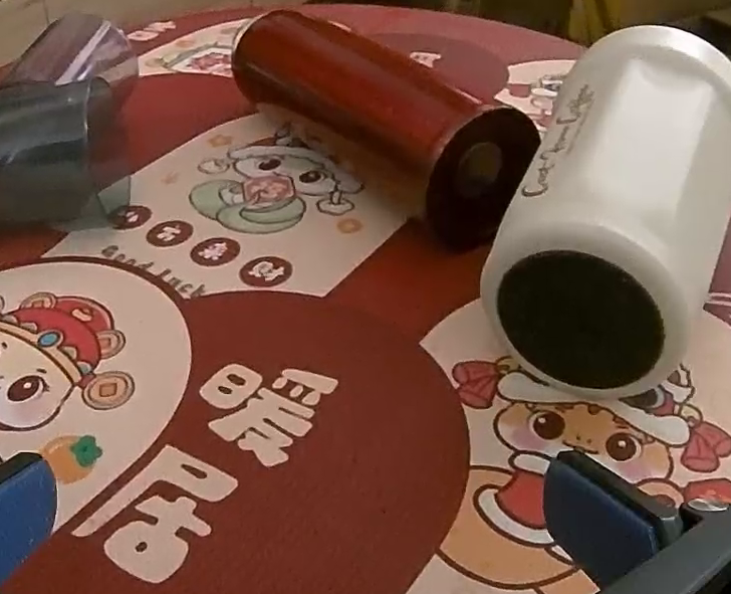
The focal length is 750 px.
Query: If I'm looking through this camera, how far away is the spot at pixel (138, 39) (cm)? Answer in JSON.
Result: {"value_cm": 57.2}
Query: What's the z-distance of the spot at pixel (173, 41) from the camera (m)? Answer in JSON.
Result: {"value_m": 0.556}
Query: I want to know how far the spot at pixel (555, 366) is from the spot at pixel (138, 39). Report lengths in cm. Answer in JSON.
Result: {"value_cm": 47.8}
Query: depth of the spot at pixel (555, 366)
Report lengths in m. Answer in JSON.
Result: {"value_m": 0.239}
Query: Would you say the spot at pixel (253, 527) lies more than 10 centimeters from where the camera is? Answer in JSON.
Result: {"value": true}
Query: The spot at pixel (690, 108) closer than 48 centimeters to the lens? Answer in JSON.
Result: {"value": true}
